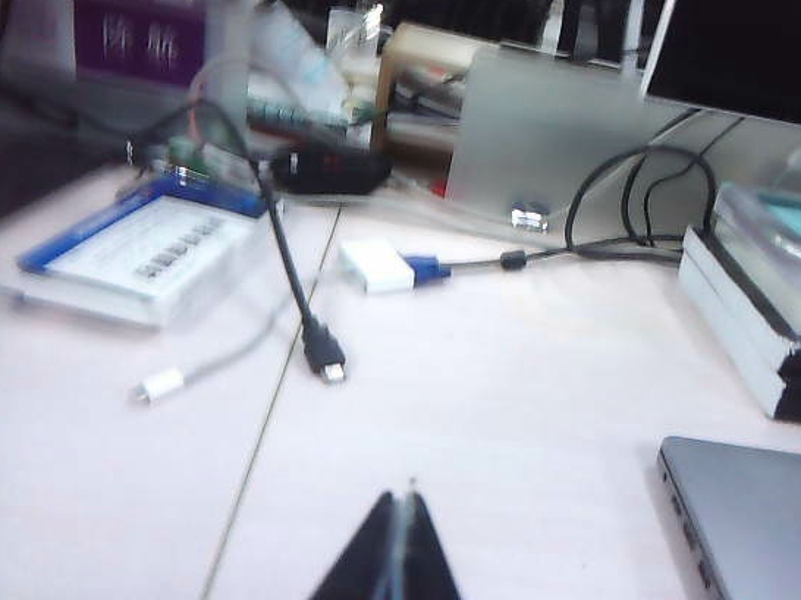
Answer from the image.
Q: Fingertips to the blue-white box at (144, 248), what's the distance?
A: Around 40.0 cm to the blue-white box at (144, 248).
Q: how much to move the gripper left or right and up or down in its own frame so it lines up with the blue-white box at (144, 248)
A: Shift 20.5 cm left and 13.3 cm down.
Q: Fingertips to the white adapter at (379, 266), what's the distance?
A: Around 41.2 cm to the white adapter at (379, 266).
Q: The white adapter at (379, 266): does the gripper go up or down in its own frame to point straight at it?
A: It's down.
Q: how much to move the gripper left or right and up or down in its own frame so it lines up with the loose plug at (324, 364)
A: Move 7.5 cm left and 16.8 cm down.
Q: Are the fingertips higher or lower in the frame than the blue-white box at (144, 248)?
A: In the frame, the fingertips appear lower than the blue-white box at (144, 248).
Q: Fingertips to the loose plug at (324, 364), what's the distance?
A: Around 30.4 cm to the loose plug at (324, 364).
